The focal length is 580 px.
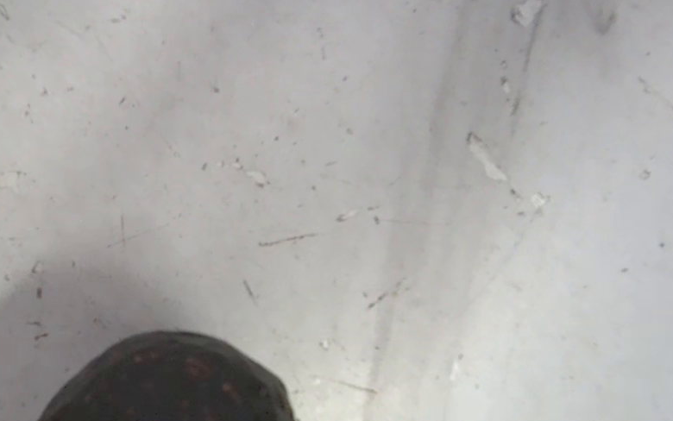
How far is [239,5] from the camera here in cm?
13.0

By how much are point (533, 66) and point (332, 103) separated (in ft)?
0.15

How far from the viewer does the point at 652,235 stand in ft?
0.52

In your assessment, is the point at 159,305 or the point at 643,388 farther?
the point at 643,388

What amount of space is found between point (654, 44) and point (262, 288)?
0.10m

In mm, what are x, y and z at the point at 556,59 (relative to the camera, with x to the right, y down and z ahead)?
(44, -30, 155)

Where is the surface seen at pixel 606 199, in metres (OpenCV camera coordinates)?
(0.055, -0.001, 0.155)

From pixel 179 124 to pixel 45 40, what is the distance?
3.3cm

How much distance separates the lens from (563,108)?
154mm

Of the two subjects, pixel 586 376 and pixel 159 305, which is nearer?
pixel 159 305

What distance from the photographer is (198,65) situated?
0.412 ft

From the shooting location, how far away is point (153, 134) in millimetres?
120

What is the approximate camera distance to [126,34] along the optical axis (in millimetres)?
121

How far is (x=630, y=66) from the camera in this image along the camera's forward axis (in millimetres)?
161

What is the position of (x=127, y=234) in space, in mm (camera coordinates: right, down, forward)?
(-43, 4, 116)

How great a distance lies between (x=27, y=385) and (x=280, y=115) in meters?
0.08

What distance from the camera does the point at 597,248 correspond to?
0.502 ft

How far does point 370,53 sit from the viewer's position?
14.0 cm

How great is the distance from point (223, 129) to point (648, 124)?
0.10 m
